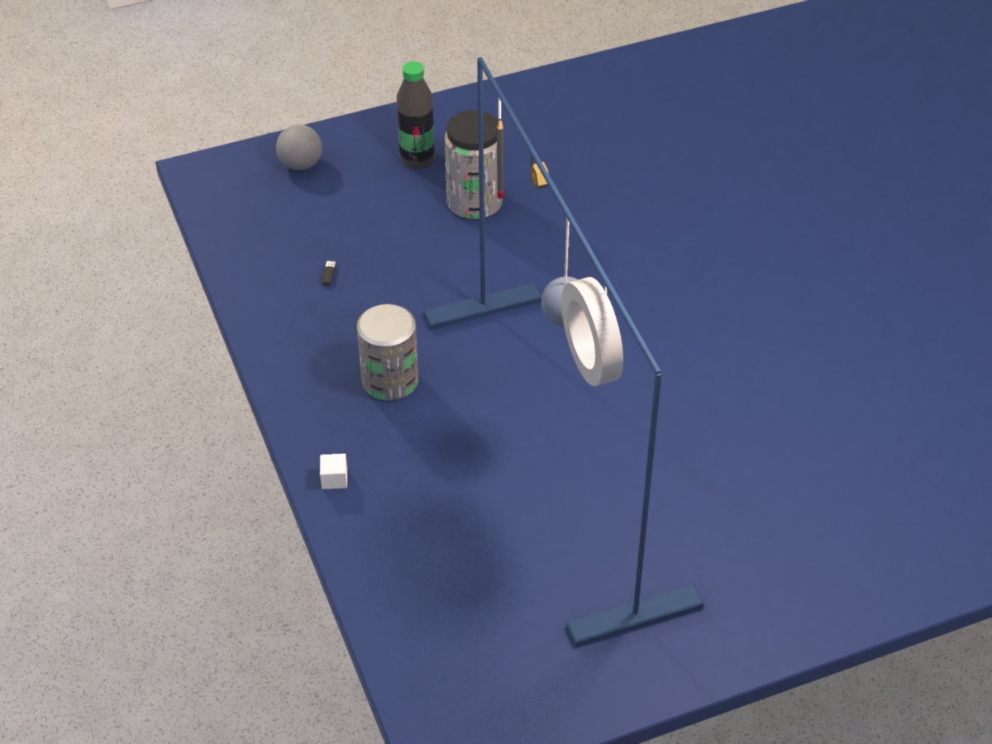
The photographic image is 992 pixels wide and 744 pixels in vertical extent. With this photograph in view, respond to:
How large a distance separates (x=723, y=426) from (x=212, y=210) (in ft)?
2.665

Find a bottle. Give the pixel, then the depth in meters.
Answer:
(415, 118), 2.472 meters

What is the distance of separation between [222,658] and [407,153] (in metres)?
0.977

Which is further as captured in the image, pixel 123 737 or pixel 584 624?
pixel 123 737

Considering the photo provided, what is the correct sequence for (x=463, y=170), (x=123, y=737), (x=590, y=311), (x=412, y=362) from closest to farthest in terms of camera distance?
1. (x=590, y=311)
2. (x=412, y=362)
3. (x=463, y=170)
4. (x=123, y=737)

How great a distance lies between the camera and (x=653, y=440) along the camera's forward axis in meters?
1.763

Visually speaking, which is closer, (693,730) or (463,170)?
(463,170)

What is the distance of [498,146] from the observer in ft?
6.714

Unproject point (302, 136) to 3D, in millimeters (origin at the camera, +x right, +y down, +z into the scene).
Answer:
(-280, -341, 2496)

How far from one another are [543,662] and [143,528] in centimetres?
137.2

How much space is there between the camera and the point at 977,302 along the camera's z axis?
2350mm

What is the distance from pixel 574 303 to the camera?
1850mm

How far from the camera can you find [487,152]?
2.377 m

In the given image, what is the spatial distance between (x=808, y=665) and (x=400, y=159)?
1.010m

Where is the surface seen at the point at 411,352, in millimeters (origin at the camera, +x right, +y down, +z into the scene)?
(-107, -25, 2185)

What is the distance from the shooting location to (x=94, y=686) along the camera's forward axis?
2.913 metres

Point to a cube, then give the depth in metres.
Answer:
(333, 471), 2.111 metres

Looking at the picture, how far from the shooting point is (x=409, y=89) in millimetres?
2447

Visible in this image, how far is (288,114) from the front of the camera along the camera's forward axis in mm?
3950
